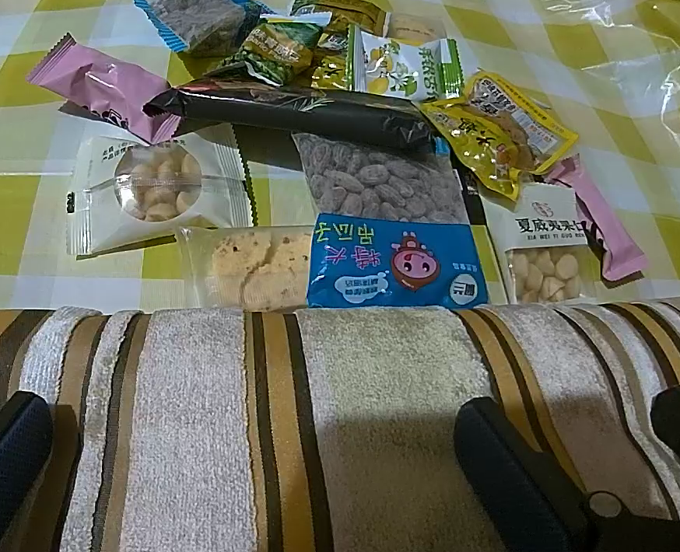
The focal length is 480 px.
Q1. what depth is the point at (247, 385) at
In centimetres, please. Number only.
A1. 11.3

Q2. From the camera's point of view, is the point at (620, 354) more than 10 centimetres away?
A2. Yes

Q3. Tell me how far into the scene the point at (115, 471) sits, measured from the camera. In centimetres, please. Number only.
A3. 9.1

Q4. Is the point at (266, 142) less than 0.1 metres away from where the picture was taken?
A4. No

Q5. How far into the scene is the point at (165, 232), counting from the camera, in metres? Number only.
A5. 0.192

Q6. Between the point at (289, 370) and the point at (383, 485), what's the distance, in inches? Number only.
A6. 1.5

